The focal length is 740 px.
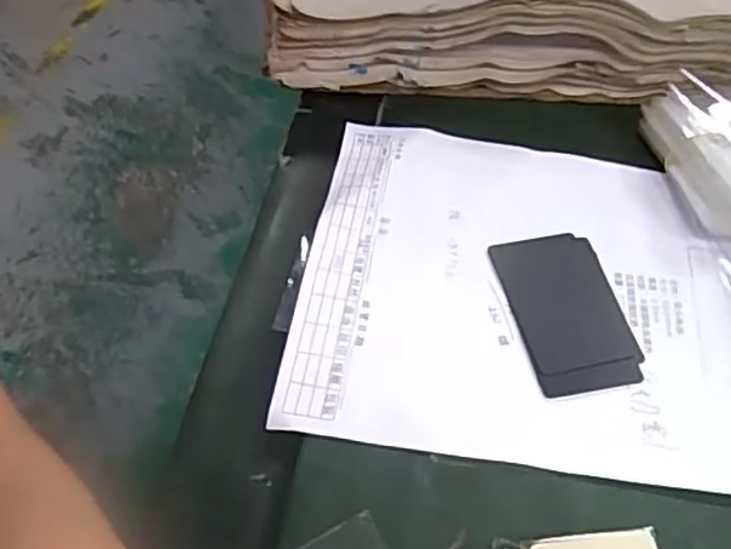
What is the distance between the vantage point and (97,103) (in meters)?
1.63

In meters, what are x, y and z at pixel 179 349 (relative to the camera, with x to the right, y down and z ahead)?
(-0.308, 0.122, 1.279)

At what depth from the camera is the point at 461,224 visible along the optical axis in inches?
16.52

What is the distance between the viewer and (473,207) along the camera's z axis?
1.401ft

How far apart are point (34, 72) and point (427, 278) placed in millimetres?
1566

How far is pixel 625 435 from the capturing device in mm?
349

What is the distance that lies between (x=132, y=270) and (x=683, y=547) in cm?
119.6

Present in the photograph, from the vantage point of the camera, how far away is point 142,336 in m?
1.30

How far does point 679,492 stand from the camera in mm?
332

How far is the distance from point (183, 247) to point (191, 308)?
145mm

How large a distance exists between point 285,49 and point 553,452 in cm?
29.5

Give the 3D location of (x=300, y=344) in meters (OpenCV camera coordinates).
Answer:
(-0.031, 0.034, 0.371)

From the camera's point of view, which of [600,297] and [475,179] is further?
[475,179]

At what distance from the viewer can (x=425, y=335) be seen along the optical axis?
1.233ft

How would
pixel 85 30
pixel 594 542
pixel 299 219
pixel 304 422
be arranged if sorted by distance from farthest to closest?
pixel 85 30, pixel 299 219, pixel 304 422, pixel 594 542

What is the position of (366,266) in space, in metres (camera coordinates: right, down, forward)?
(0.001, -0.005, 0.397)

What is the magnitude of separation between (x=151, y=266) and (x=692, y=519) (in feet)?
3.91

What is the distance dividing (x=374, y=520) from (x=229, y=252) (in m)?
1.17

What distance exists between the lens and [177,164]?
60.49 inches

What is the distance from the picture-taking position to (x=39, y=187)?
1.46 metres

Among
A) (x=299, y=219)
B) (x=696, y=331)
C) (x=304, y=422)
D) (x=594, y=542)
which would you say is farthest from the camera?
(x=299, y=219)

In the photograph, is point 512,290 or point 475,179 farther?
point 475,179

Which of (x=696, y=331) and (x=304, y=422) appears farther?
(x=696, y=331)
